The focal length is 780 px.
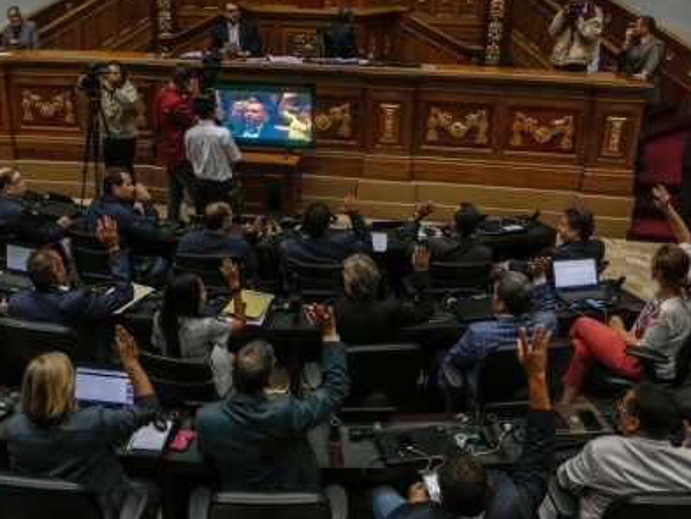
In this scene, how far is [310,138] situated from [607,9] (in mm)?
5289

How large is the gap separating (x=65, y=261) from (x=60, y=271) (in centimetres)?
110

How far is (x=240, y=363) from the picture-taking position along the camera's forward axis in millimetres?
2632

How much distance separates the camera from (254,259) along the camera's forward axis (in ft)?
15.4

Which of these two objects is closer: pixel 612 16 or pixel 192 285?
pixel 192 285

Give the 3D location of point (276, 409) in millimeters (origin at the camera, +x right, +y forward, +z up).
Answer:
(-237, 2659, -511)

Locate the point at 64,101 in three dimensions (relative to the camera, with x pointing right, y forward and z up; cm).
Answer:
(-270, 727, 152)

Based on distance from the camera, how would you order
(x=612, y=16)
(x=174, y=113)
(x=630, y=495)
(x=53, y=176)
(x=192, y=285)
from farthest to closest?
(x=612, y=16) → (x=53, y=176) → (x=174, y=113) → (x=192, y=285) → (x=630, y=495)

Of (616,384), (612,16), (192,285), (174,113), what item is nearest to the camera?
(192,285)

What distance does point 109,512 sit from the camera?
277 cm

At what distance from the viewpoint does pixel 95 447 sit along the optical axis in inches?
105

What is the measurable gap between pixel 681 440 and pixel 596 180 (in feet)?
13.8

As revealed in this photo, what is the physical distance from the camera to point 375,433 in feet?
10.5

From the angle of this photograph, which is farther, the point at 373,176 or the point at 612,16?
the point at 612,16

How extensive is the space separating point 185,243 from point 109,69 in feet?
8.68

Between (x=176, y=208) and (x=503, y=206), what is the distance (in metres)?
2.94

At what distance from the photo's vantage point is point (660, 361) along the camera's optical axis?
12.1 feet

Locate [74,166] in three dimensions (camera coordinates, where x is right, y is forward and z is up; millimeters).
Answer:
(-2664, 7475, 917)

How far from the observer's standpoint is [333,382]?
2.87 metres

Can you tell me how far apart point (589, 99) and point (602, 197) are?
0.86 m

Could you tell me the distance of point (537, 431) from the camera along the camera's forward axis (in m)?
2.70

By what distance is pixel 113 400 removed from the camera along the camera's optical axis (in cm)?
314

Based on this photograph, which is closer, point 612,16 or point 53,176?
point 53,176
